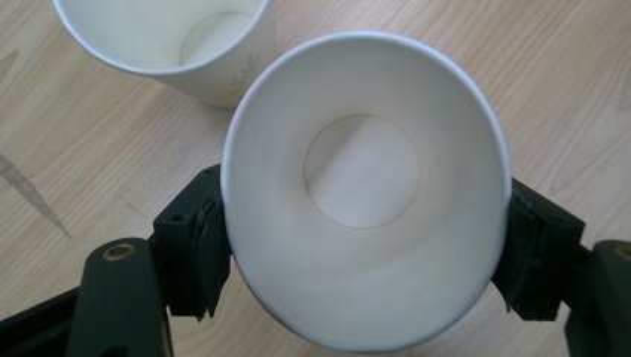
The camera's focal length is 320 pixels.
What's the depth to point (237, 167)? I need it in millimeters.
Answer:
87 millimetres
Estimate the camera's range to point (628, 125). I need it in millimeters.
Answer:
173 millimetres
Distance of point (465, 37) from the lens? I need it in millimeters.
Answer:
177 millimetres
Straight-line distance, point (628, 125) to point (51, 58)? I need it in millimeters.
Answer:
320 millimetres
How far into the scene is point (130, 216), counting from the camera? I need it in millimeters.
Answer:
176 millimetres
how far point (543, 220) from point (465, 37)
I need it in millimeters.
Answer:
142 millimetres
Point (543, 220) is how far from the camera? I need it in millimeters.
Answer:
69 millimetres
